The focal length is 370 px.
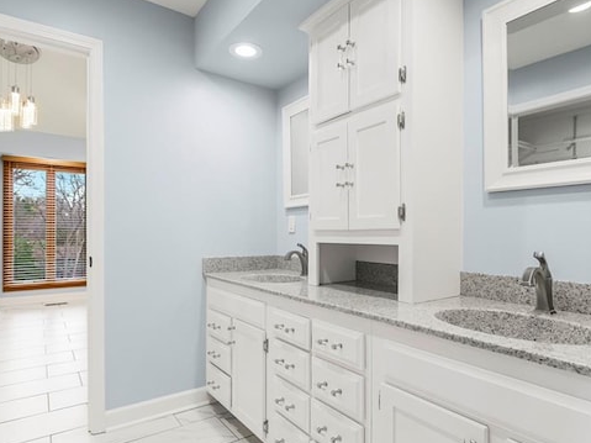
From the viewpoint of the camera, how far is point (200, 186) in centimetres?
264

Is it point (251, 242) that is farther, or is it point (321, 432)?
point (251, 242)

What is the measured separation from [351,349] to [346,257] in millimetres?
858

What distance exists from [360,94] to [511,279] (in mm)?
1051

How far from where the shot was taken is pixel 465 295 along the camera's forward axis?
5.51 feet

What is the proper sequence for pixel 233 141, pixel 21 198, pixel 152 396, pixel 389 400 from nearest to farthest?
pixel 389 400 < pixel 152 396 < pixel 233 141 < pixel 21 198

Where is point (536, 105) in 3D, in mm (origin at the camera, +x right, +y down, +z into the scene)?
(953, -458, 1513)

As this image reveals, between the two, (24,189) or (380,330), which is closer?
(380,330)

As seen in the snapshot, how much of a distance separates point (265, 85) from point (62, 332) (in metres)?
3.71

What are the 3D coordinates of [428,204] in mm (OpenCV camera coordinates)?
(569, -72, 1607)

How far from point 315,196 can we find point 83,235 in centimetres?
578

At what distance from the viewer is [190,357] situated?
2.54 meters

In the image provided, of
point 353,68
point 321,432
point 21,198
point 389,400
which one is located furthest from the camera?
point 21,198

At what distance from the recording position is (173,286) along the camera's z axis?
8.15 ft

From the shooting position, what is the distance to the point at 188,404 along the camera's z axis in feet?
8.14

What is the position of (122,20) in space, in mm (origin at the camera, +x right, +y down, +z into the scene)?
(-1085, -1258, 2375)

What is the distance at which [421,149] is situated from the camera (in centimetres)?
159

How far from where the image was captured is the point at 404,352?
1.21 meters

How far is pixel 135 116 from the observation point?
2388mm

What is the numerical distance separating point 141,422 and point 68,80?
11.2 ft

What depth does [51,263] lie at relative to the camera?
6136mm

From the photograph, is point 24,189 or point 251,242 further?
point 24,189

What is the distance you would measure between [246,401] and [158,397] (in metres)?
0.73
